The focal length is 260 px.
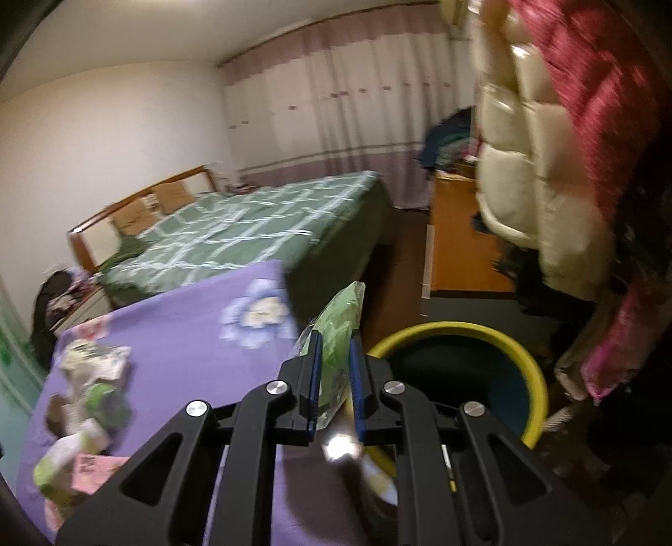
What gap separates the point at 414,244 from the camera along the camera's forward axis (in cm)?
214.6

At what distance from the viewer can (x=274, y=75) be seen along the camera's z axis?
8.144 ft

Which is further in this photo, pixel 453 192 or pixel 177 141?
pixel 177 141

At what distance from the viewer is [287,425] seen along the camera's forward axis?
0.065 m

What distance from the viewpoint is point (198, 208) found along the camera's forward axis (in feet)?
7.342

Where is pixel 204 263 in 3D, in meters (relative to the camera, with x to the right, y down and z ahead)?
(-0.557, -0.050, 1.018)

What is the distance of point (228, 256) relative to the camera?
1019 mm

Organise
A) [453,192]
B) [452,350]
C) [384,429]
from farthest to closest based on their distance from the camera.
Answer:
[453,192]
[452,350]
[384,429]

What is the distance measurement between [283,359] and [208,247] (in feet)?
3.667

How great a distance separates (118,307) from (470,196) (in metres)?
2.459

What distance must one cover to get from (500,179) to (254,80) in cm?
356.9

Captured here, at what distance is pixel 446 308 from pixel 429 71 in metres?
2.769

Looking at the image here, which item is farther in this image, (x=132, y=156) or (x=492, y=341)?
(x=132, y=156)

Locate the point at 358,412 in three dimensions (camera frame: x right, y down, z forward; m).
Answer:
(0.008, 0.042, 0.070)

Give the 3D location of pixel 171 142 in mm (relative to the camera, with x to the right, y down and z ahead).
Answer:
(-1878, -1529, 2257)

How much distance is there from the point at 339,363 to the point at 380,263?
1899 millimetres

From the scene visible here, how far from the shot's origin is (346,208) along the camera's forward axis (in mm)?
1404

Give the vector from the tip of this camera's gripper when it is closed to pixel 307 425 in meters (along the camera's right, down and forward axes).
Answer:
(-0.009, 0.007, -0.064)

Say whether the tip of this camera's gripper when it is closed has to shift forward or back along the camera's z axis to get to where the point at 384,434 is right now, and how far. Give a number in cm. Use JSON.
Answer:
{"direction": "back", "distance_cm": 6.6}

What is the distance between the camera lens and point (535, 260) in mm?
317

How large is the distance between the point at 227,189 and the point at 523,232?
11.561ft

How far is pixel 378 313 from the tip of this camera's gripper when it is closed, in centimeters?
138.8

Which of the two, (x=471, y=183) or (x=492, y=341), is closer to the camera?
(x=492, y=341)

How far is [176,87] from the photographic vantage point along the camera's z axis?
209.3cm

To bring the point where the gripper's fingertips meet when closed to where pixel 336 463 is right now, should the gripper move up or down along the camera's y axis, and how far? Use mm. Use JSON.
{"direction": "down", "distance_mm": 113}

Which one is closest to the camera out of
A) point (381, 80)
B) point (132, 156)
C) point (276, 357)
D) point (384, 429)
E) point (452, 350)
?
point (384, 429)

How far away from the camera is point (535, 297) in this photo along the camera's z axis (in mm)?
341
